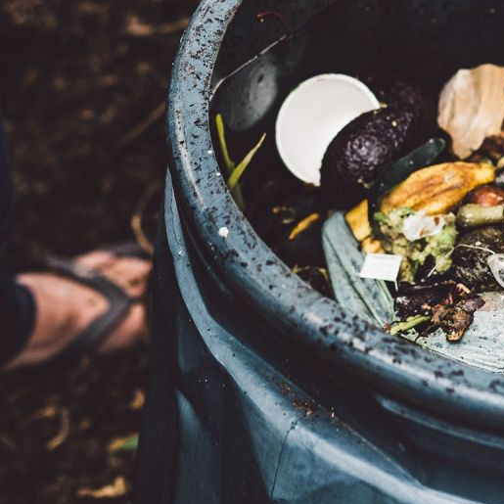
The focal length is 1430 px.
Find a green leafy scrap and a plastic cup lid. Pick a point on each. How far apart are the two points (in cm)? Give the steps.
Green leafy scrap: at (232, 164), depth ≈ 101.7 cm
Plastic cup lid: at (317, 120), depth ≈ 109.2 cm
Gap in the image plane ≈ 6.3 cm
Depth gap = 109.2 − 101.7 = 7.5 cm
Total distance = √(gap in the image plane² + depth gap²) = √(6.3² + 7.5²) = 9.8 cm
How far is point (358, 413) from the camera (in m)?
0.79
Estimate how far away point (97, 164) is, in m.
1.56
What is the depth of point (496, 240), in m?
1.00
